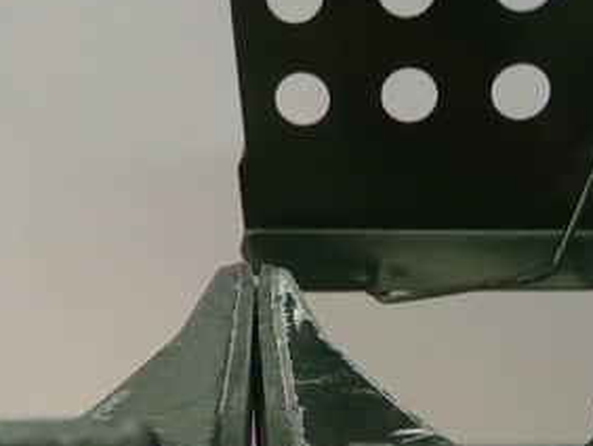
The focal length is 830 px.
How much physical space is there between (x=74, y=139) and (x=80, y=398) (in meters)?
0.237

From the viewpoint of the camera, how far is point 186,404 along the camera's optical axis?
0.280ft

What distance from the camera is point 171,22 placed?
0.555 m

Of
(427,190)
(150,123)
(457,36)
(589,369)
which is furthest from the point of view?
(589,369)

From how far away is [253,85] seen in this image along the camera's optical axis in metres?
0.338

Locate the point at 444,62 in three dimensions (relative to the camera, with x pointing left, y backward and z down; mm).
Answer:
(-58, -323, -63)

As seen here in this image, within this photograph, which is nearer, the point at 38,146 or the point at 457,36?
the point at 457,36

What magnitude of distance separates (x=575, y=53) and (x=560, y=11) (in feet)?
0.057

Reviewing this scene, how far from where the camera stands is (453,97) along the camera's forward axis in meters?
0.329

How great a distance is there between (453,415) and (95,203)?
1.168ft

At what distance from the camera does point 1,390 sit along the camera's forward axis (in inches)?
27.51

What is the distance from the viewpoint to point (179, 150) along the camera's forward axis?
60.0cm

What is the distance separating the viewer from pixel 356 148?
0.344 meters

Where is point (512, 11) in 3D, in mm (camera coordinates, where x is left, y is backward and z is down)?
(-81, -311, -80)

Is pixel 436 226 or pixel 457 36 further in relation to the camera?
pixel 436 226

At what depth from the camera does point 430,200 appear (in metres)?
0.350

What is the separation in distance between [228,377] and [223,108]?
1.653ft

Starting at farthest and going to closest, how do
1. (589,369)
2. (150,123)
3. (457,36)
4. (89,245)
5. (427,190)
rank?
1. (589,369)
2. (89,245)
3. (150,123)
4. (427,190)
5. (457,36)

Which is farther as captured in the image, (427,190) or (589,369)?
(589,369)

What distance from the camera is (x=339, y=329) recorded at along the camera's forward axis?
685 millimetres

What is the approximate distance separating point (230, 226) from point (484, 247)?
31.2 cm

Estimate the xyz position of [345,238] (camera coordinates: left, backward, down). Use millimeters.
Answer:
(-21, -358, 7)
